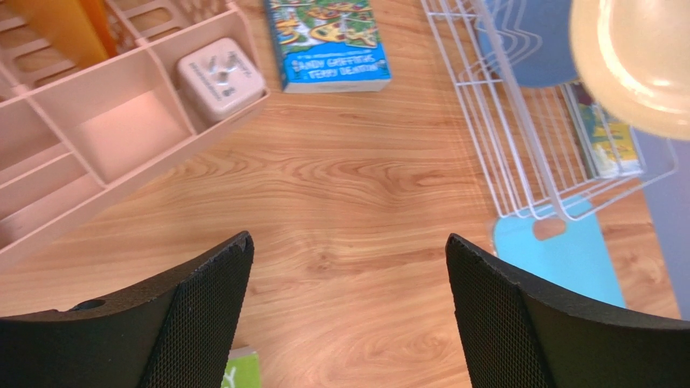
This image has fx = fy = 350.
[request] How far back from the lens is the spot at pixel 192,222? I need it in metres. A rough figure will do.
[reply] Roughly 0.32 m
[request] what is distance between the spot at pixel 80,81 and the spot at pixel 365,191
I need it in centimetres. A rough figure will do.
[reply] Roughly 28 cm
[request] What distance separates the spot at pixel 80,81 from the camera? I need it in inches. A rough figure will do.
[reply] Roughly 9 in
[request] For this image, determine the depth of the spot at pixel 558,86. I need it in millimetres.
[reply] Roughly 636 mm
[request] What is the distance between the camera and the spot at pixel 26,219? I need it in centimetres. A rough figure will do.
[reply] Roughly 26 cm
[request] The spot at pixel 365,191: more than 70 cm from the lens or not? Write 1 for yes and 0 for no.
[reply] 0
